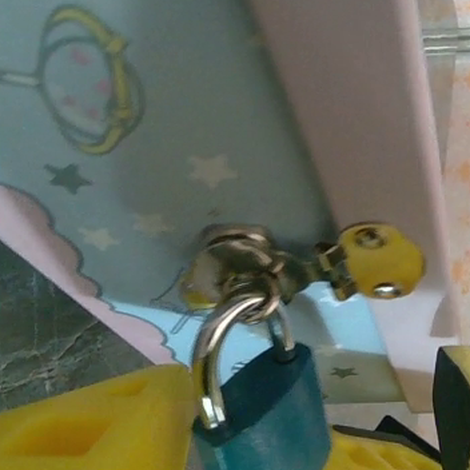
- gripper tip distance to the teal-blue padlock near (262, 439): 1.4 centimetres
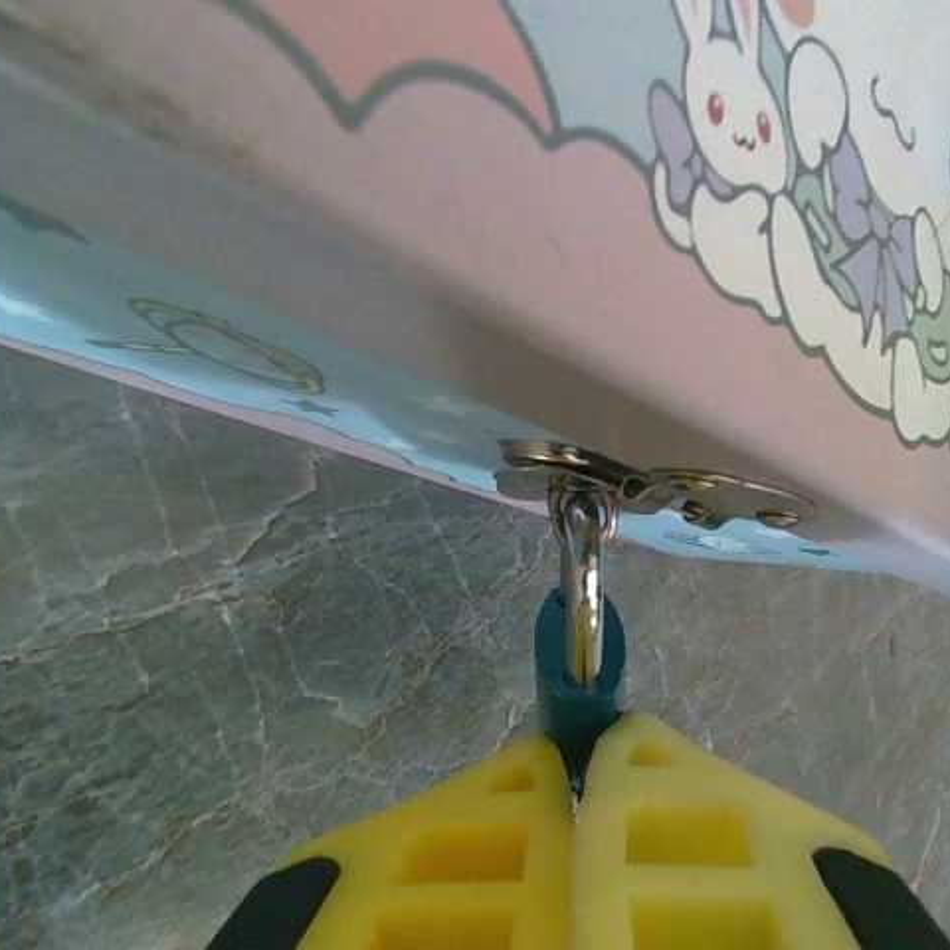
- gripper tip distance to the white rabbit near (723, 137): 7.1 centimetres
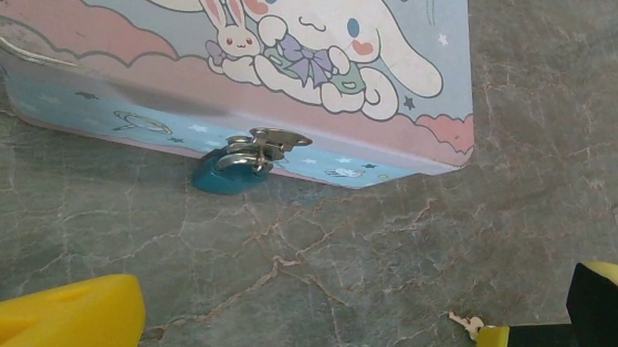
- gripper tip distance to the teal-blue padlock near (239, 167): 9.3 centimetres
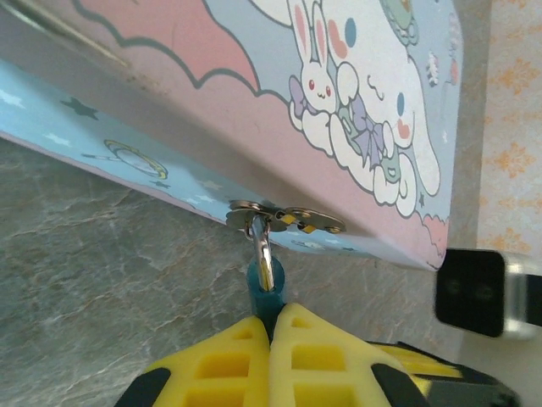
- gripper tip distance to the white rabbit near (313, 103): 6.1 centimetres
